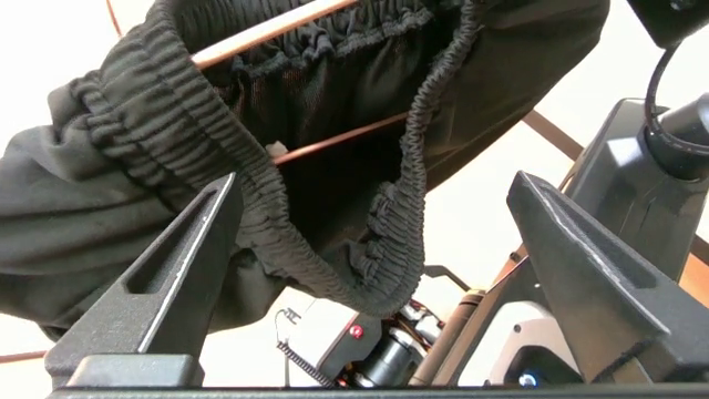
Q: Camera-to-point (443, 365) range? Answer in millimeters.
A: 372 millimeters
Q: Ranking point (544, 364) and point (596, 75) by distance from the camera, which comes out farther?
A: point (596, 75)
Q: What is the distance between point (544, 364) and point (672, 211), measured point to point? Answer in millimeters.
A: 239 millimeters
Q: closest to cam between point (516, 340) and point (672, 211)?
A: point (516, 340)
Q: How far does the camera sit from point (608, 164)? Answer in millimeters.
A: 405 millimeters
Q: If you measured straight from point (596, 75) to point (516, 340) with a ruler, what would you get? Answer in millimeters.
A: 1268 millimeters
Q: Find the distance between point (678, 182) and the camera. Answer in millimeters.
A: 409 millimeters
